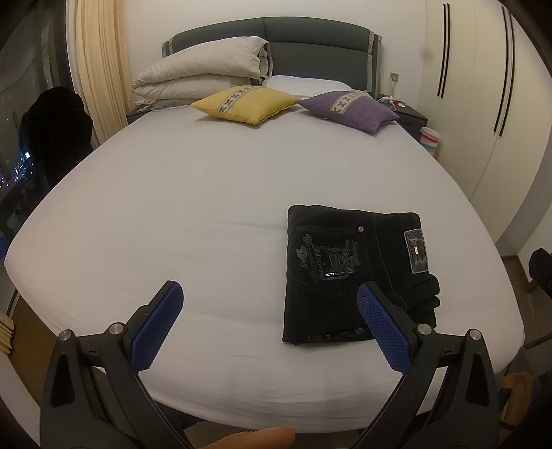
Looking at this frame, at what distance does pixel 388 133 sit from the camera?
2.804 ft

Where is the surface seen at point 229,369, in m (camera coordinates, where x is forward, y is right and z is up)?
(0.231, -0.053, -0.181)

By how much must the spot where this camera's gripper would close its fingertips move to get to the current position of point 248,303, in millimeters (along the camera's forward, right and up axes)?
(172, -33, -76)

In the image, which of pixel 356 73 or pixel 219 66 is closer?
pixel 219 66

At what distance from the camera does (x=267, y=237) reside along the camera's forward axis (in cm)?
39.5

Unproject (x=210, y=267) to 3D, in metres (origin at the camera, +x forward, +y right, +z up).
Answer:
(0.348, -0.102, -0.066)

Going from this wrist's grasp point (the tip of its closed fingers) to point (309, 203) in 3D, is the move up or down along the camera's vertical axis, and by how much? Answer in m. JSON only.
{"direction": "up", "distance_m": 0.087}

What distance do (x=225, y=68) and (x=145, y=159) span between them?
91.6cm

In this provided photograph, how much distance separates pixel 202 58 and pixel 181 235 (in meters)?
1.308

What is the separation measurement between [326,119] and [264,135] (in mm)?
391

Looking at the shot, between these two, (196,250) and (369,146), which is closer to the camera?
(196,250)

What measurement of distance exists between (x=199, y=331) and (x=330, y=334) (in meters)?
0.178

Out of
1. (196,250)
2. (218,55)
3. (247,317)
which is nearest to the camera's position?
(247,317)

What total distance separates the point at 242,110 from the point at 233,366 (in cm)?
91.1

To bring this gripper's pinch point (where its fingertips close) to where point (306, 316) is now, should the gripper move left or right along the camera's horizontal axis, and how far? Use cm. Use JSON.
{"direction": "right", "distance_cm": 4.5}

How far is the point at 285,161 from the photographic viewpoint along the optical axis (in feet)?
1.968

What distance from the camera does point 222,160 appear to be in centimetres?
61.9

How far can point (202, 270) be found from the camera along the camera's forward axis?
34.2 cm

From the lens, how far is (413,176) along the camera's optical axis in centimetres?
57.0

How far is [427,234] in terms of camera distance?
39.3 cm

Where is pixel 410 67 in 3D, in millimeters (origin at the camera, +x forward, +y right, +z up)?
(1376, 1404, 1622)

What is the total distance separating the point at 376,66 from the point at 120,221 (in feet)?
7.069

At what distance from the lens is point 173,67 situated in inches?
41.08

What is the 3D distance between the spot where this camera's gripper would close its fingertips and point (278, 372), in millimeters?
178

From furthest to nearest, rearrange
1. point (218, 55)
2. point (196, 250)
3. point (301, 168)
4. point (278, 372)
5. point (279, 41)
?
point (279, 41)
point (218, 55)
point (301, 168)
point (196, 250)
point (278, 372)

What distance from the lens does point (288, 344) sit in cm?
25.7

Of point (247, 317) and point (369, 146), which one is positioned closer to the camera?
point (247, 317)
